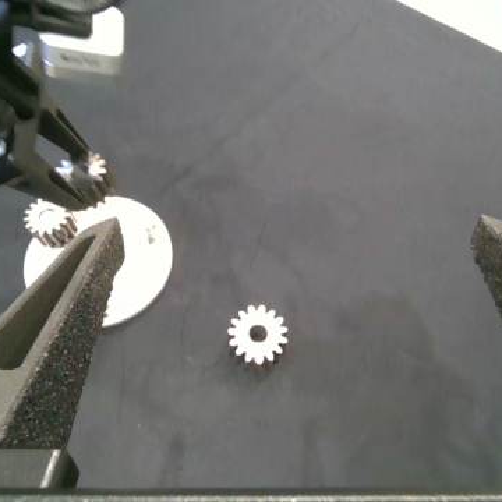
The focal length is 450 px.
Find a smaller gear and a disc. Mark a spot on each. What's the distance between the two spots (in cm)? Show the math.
Smaller gear: pixel (257, 342), depth ≈ 40.1 cm
Disc: pixel (142, 276), depth ≈ 42.5 cm
Offset across the image ≈ 12.1 cm
Depth offset = 42.5 - 40.1 = 2.4 cm
Distance = sqrt(offset across the image^2 + depth offset^2) = sqrt(12.1^2 + 2.4^2) = 12.3 cm
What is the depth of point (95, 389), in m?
0.38
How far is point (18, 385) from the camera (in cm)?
7.3
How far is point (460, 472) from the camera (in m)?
0.36
